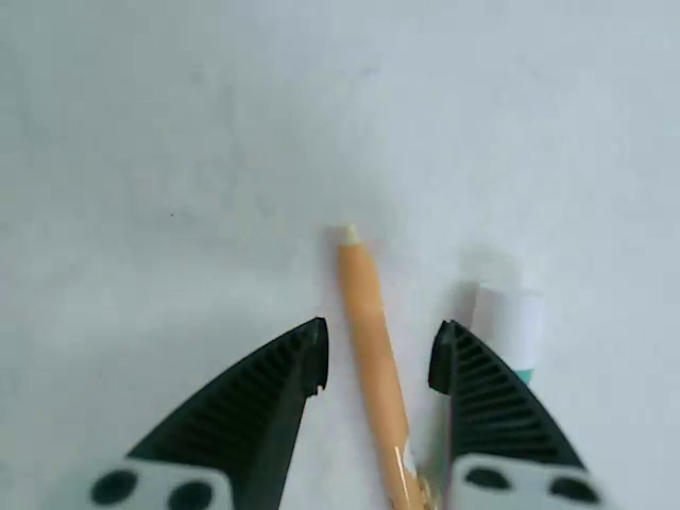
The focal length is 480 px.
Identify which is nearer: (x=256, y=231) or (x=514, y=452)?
(x=514, y=452)

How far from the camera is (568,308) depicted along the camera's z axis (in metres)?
0.173

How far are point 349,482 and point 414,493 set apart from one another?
0.078ft

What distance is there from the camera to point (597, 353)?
18.0 cm

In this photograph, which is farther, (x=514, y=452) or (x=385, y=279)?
(x=385, y=279)

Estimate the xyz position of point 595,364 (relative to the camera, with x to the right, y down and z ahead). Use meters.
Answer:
(0.092, 0.041, 0.181)

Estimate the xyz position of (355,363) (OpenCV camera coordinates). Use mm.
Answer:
(2, 37, 164)

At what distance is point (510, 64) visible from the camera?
152 mm

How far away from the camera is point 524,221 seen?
0.160 m

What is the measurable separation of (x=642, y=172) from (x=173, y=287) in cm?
16.2

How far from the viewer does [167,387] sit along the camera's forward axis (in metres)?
0.155

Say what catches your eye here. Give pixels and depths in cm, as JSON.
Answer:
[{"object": "white-and-teal tube", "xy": [509, 320], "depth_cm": 15.8}, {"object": "orange pen", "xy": [367, 308], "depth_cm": 15.6}]

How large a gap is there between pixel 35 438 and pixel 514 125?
182 millimetres

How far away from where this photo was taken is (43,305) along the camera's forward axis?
0.473ft

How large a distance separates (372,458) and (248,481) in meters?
0.100

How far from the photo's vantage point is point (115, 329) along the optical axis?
14.9 centimetres

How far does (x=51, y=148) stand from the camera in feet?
0.446
